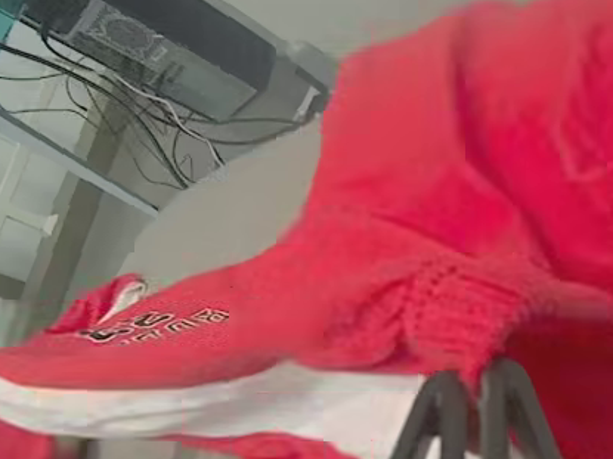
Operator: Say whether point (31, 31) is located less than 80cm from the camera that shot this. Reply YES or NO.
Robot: NO
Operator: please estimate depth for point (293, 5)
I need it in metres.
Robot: about 0.750m
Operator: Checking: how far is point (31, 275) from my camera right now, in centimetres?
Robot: about 189.9cm
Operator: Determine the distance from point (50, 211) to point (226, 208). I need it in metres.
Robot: about 1.528m
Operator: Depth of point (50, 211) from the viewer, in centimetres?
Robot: about 192.9cm
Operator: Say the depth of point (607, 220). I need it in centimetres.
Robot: about 16.2cm
